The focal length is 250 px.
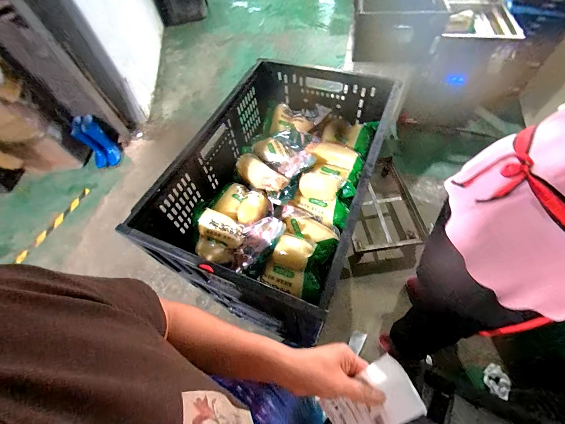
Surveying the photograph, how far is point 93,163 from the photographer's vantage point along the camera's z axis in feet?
6.832

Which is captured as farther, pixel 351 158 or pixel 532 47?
pixel 532 47

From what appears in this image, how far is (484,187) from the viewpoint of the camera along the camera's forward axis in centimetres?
57.0

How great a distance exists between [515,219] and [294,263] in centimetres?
44.6

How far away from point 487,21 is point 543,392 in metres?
1.843

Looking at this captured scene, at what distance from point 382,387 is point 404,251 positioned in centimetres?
122.0

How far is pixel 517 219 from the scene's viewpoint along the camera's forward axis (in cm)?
49.9

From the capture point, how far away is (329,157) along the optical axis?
2.208ft

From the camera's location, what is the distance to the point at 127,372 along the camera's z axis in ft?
0.594

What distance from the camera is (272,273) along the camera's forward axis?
1.806ft

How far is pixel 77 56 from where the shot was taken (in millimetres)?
1631

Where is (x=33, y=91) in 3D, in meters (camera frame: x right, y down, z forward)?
(-1.584, -0.766, 1.617)

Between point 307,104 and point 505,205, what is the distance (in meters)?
0.553

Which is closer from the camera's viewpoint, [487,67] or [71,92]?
[487,67]

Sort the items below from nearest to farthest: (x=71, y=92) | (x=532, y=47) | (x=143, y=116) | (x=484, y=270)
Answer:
(x=484, y=270) → (x=532, y=47) → (x=71, y=92) → (x=143, y=116)

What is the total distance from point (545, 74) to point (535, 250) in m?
1.727

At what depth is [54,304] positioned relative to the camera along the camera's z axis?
0.178 m

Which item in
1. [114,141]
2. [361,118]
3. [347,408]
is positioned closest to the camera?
[347,408]

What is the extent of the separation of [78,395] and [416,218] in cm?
156.7

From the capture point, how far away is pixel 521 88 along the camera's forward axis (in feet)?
5.357

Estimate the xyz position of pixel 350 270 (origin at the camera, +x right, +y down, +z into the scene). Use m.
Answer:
(0.387, 0.334, 1.453)

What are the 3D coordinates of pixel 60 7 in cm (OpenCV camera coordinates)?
(-115.3, -106.3, 131.8)

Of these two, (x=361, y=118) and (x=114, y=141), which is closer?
(x=361, y=118)
